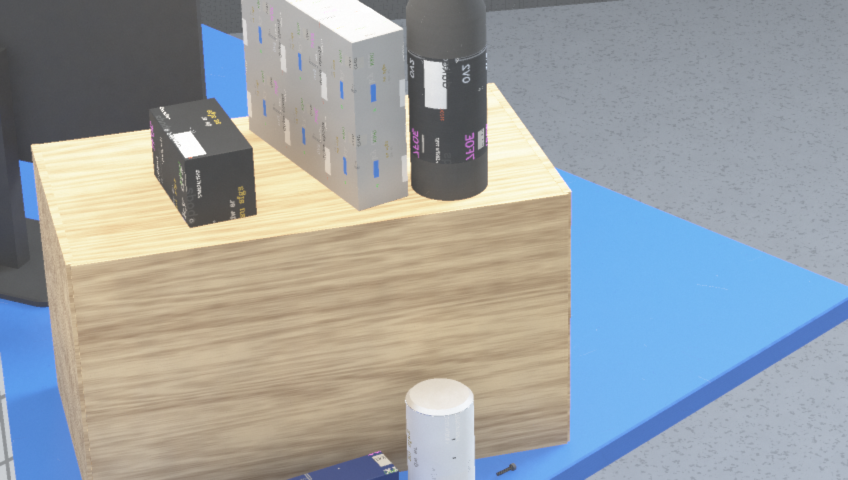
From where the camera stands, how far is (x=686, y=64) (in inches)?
206.55

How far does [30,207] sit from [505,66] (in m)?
2.37

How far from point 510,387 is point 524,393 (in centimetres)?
1.8

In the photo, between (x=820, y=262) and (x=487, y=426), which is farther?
(x=820, y=262)

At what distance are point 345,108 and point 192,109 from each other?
171mm

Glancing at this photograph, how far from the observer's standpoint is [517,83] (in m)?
5.18

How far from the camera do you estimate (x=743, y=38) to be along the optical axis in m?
5.36

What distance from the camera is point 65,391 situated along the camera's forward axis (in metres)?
2.52

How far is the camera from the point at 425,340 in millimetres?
2406

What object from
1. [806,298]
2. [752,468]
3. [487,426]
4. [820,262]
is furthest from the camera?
[820,262]

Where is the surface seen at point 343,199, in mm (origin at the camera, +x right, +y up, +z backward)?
(-78, 39, -2371)

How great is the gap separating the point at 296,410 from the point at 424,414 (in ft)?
0.46

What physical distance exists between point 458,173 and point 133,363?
361 mm

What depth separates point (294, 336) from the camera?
236.5 cm

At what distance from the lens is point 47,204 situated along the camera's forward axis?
7.838ft

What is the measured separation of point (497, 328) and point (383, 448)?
0.554ft

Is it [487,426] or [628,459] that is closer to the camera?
[487,426]

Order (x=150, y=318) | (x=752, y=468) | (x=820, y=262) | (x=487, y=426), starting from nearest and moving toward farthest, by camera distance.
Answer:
1. (x=150, y=318)
2. (x=487, y=426)
3. (x=752, y=468)
4. (x=820, y=262)

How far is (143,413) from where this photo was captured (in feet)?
7.74

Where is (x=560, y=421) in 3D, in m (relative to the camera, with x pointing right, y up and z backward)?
(0.139, -0.185, -2.493)

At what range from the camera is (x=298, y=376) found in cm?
238.6

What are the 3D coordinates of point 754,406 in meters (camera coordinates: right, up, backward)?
(0.545, -0.275, -4.028)
